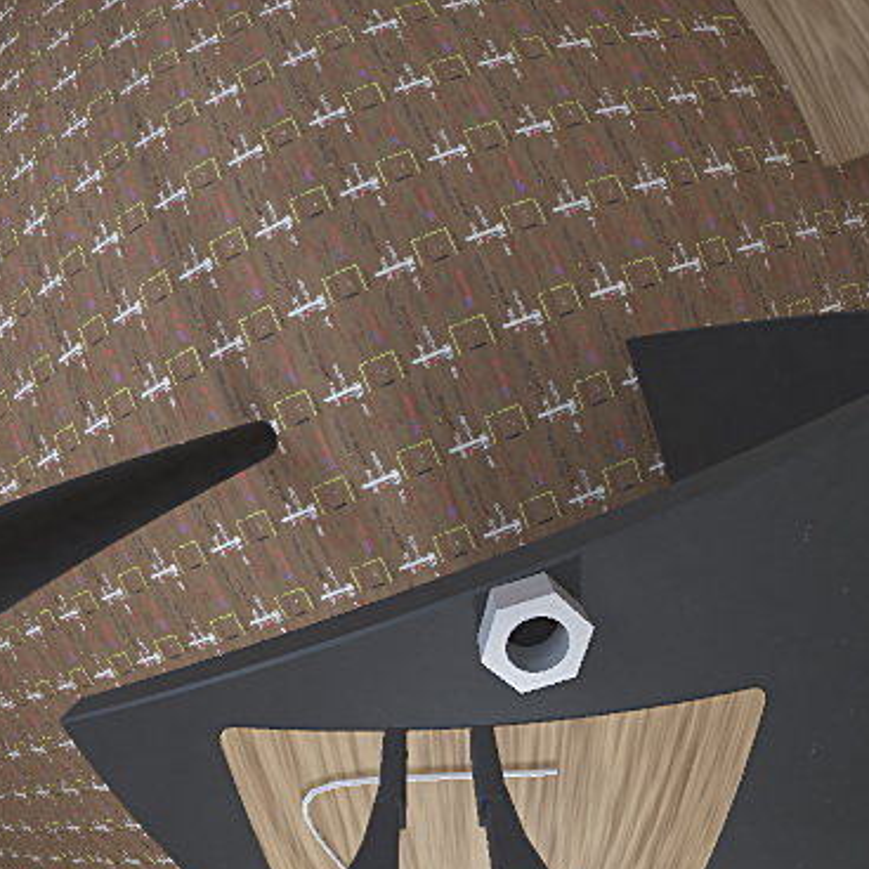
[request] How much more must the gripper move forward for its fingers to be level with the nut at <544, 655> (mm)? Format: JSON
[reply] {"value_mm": 51}
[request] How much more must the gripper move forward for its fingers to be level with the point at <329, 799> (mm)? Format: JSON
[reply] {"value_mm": 64}
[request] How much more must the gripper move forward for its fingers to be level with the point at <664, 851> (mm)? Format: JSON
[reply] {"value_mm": 57}
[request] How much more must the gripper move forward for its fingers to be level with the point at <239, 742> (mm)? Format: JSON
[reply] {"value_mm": 65}
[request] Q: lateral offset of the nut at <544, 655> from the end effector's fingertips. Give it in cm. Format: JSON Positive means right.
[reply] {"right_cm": 4.4}
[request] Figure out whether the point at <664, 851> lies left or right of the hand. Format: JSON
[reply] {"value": "right"}
